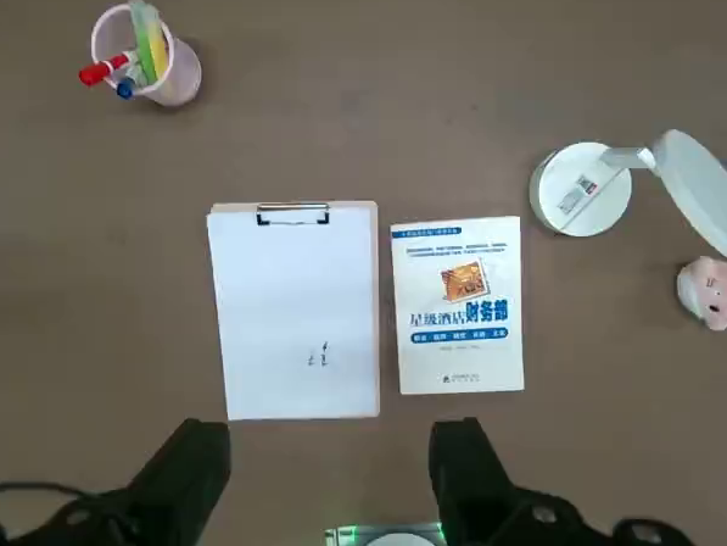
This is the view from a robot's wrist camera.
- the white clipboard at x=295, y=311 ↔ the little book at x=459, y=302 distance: 22.5 cm
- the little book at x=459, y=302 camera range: 63.9 cm
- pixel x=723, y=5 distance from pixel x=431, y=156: 39.5 cm
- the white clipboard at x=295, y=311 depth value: 65.2 cm
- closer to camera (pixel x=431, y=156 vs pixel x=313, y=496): Pixel x=431, y=156
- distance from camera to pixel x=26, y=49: 60.1 cm
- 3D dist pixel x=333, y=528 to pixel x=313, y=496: 6.3 cm
